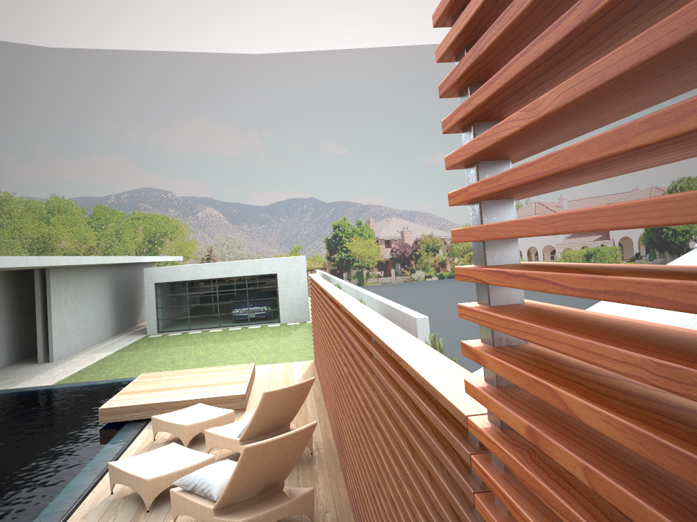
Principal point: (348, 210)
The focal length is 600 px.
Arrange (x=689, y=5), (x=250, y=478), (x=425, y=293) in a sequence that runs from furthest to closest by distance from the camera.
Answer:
1. (x=425, y=293)
2. (x=250, y=478)
3. (x=689, y=5)

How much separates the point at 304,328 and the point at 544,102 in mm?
22759

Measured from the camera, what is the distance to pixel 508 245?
1.29 metres

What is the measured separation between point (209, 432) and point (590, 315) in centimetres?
629

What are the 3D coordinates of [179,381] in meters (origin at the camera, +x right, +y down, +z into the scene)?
(-2.74, 2.78, 9.76)

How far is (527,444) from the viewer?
1.15 m

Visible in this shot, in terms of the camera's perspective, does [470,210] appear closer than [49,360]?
Yes

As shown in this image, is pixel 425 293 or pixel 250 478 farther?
pixel 425 293

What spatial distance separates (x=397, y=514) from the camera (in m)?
2.64

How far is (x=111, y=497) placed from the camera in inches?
223

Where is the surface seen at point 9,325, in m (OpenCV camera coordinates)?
(-10.89, 3.69, 19.34)

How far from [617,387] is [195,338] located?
75.8ft

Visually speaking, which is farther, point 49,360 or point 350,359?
point 49,360

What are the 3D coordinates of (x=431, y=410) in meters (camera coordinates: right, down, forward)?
(0.24, 0.59, 1.76)

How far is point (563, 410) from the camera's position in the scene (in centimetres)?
87

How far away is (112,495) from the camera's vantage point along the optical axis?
569 cm

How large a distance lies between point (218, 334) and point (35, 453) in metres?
16.1

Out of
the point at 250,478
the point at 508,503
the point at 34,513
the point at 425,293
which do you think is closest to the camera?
the point at 508,503

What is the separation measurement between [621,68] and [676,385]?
34 cm

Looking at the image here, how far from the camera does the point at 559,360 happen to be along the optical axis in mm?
1083

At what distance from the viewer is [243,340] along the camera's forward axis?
818 inches

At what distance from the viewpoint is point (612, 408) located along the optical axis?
77 centimetres

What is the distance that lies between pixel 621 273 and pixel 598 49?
12.8 inches
